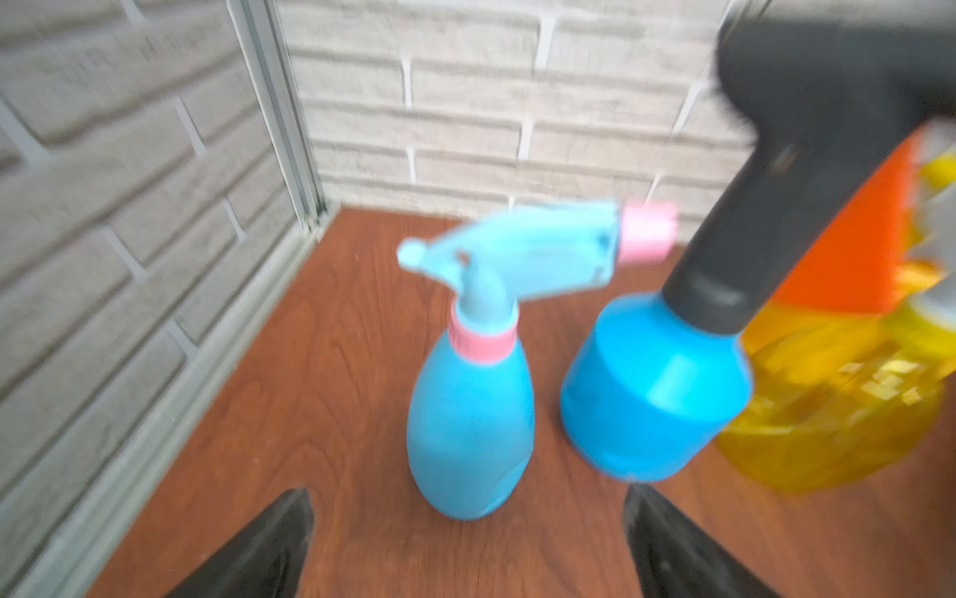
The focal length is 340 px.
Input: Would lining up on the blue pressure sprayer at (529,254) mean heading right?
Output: Yes.
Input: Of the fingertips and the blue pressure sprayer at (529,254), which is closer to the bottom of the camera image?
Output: The fingertips.
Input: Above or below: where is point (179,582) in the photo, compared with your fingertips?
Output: Below.
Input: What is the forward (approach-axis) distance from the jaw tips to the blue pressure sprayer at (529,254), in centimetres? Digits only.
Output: 4.3
